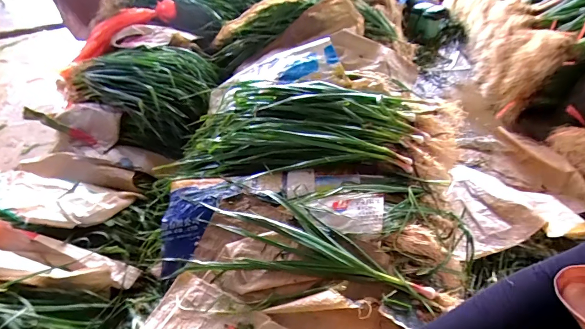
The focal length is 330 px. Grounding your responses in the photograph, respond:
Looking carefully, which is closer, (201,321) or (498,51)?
(201,321)

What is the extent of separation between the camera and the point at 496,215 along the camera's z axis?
1.254 m

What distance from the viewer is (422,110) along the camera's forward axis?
2.972 ft

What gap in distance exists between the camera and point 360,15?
1.326m

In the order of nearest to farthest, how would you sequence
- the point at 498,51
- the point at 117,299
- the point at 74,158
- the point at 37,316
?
the point at 37,316, the point at 117,299, the point at 74,158, the point at 498,51

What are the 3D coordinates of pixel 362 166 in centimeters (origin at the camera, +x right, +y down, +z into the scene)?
(16.5, 0.5, 76.9)

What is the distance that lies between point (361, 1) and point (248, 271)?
1.199m

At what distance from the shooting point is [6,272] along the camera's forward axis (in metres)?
0.753

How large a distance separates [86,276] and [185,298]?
325 millimetres

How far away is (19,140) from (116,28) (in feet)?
4.129

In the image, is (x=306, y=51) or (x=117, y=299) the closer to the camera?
(x=117, y=299)

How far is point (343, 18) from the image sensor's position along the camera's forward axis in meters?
1.321

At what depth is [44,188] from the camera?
987 mm

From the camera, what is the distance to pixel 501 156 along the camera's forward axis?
1.808m

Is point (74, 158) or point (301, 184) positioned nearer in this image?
point (301, 184)

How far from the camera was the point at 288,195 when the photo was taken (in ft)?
2.409

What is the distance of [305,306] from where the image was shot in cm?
58.2

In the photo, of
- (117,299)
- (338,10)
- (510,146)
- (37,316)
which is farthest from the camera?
(510,146)

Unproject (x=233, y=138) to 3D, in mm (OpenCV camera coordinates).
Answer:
(-156, -69, 855)

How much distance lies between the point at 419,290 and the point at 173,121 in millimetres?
911

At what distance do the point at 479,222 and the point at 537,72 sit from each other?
1.137m

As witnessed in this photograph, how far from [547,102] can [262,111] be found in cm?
176.2

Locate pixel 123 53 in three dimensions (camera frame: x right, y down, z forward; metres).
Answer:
(-0.619, -0.405, 1.194)
